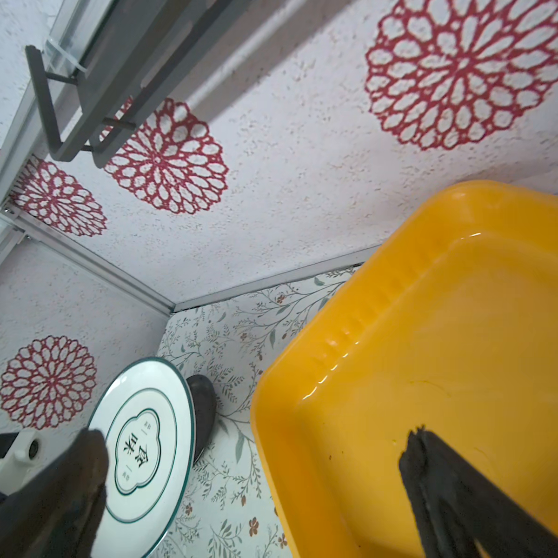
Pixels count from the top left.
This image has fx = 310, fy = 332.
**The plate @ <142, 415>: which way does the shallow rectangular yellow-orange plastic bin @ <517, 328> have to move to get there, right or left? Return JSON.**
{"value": "left"}

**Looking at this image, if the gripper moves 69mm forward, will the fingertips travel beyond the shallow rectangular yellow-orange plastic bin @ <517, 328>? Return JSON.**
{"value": false}

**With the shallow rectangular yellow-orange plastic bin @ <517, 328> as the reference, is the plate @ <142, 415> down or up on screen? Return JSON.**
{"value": "down"}

